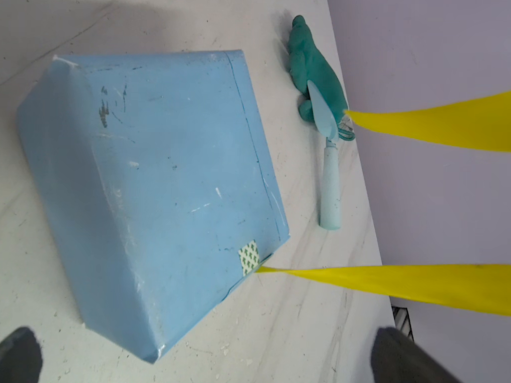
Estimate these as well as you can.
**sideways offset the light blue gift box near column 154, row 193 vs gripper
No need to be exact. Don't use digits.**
Left: three centimetres.

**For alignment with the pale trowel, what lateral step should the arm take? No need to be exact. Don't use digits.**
Right: sixteen centimetres.

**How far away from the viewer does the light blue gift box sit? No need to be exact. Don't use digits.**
Sixteen centimetres.

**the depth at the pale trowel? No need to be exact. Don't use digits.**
Forty-five centimetres.

